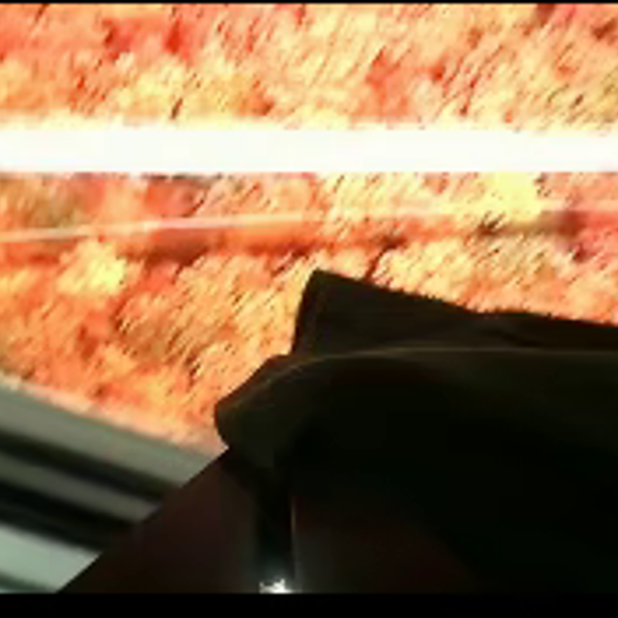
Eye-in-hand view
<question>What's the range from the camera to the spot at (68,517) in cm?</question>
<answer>37.5 centimeters</answer>
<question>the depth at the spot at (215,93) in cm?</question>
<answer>35.3 centimeters</answer>
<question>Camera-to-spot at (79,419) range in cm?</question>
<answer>36.9 centimeters</answer>
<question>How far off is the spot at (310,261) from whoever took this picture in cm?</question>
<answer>35.8 centimeters</answer>
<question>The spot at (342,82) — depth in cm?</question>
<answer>35.3 centimeters</answer>
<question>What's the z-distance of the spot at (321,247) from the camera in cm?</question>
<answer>35.8 centimeters</answer>
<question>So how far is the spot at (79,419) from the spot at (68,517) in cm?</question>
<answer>4.6 centimeters</answer>
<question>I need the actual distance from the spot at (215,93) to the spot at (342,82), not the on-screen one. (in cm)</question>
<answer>5.3 centimeters</answer>
